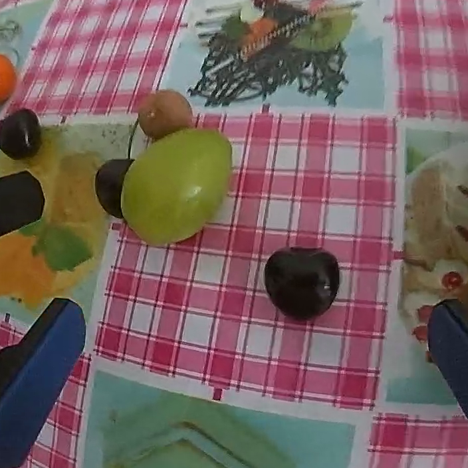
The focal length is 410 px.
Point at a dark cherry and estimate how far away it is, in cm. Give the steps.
Position in the image: (301, 279)
Endpoints: (264, 284), (339, 284)
Size in the image = 339 - 264 = 75 px
True size: about 2.7 cm
Distance from the camera = focal length * true size / size in the image = 410 * 2.7 / 75 = 14.8 cm
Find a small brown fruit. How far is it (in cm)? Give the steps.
Position in the image: (164, 111)
Endpoints: (138, 122), (189, 103)
Size in the image = sqrt((189 - 138)^2 + (122 - 103)^2) = 54 px
True size: about 2.6 cm
Distance from the camera = focal length * true size / size in the image = 410 * 2.6 / 54 = 19.7 cm
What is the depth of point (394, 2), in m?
0.204
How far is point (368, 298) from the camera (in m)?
0.153
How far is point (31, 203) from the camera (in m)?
0.137
